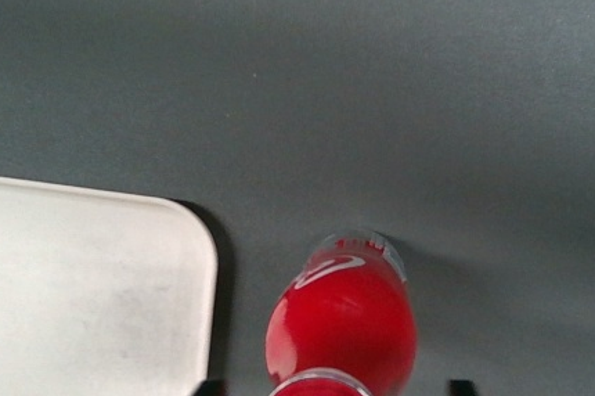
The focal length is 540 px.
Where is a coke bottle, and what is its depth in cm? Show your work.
Pixel: (339, 342)
Endpoints: (266, 362), (397, 394)
Size in the image = √((397 - 266)² + (394 - 362)²) = 135 px
Actual size ≈ 4.4 cm
Depth = focal length · actual size / size in the image = 540 · 4.4 / 135 = 17.6 cm
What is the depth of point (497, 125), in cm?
27.4
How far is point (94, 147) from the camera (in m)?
0.273
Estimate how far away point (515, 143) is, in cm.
27.5
